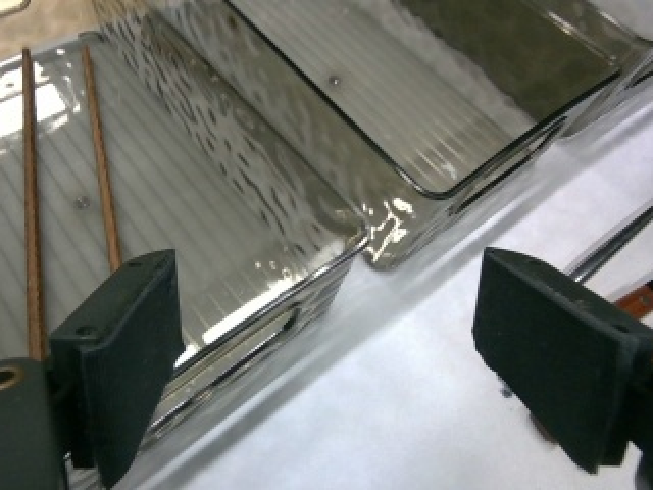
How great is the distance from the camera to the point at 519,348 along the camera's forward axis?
0.089 m

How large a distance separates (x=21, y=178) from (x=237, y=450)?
0.623 feet

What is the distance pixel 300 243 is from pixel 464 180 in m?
0.084

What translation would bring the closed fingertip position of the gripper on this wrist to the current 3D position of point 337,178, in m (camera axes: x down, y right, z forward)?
(-0.041, 0.004, 0.112)

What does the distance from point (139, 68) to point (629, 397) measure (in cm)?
29.6

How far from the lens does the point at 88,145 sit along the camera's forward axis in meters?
0.254

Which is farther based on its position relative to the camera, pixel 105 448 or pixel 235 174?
pixel 235 174

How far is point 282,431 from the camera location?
20.1 cm

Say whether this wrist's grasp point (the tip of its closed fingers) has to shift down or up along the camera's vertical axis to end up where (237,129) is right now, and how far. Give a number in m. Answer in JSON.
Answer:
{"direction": "up", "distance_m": 0.063}

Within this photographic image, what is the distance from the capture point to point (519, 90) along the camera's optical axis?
0.295 meters

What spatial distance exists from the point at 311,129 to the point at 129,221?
0.111 metres

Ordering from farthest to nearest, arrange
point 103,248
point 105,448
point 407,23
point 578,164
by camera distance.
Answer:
point 407,23, point 578,164, point 103,248, point 105,448

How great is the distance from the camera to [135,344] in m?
0.073

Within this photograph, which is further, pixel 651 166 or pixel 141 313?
pixel 651 166

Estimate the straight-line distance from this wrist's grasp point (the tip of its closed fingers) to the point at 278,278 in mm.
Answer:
125

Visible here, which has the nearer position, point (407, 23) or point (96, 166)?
point (96, 166)

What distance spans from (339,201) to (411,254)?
84 mm

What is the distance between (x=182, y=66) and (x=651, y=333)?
22.2 centimetres

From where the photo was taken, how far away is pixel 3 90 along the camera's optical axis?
10.39 inches

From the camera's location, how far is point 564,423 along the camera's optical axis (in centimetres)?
7.9

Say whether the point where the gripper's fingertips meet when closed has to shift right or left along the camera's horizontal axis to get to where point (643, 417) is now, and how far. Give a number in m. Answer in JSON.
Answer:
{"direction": "right", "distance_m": 0.045}

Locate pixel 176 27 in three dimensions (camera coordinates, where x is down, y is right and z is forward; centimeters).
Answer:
(-10.7, -7.4, 21.3)

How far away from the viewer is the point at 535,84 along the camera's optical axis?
28.4 cm

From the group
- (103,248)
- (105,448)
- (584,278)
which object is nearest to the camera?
(105,448)

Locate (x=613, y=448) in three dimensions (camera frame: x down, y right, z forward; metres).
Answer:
(0.032, 0.044, 0.072)

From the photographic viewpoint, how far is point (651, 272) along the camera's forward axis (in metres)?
0.281

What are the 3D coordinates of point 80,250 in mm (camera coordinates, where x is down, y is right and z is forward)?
(3, -129, 223)
